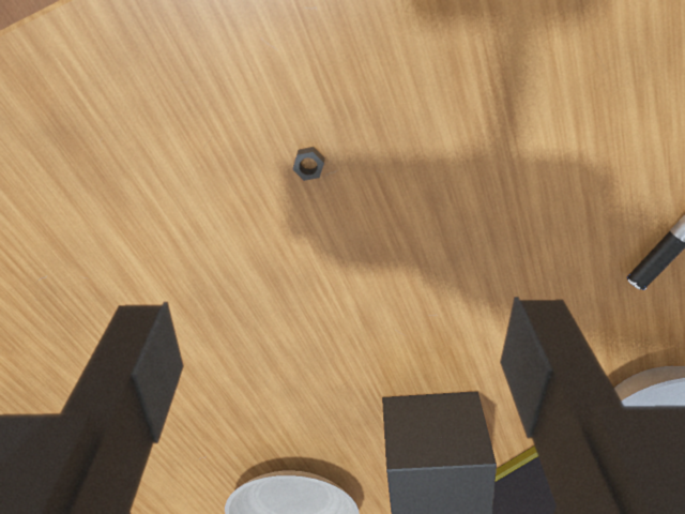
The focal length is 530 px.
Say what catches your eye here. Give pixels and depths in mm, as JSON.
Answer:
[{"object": "nut", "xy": [305, 171], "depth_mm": 241}, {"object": "battery", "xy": [659, 257], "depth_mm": 258}, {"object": "box", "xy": [438, 454], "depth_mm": 292}, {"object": "bowl", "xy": [290, 496], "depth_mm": 387}]

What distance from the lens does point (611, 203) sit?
0.827 ft

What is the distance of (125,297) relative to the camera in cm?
28.9

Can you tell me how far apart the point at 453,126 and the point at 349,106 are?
4.7cm

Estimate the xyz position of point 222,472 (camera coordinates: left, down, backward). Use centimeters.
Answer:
(8.7, 15.6, -37.9)

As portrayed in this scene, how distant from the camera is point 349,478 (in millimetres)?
380

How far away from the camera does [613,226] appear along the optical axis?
0.849 feet

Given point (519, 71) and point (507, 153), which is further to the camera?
point (507, 153)

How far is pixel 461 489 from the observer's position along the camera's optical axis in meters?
0.296

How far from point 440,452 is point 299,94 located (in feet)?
0.672

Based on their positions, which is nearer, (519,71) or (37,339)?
(519,71)

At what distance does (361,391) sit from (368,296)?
0.076m

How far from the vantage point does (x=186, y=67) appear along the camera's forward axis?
0.719 feet

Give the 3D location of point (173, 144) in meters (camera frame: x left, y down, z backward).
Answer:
(0.076, -0.051, -0.238)

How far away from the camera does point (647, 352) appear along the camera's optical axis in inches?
12.06

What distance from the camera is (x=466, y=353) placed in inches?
12.17

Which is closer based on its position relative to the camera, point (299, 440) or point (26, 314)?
point (26, 314)
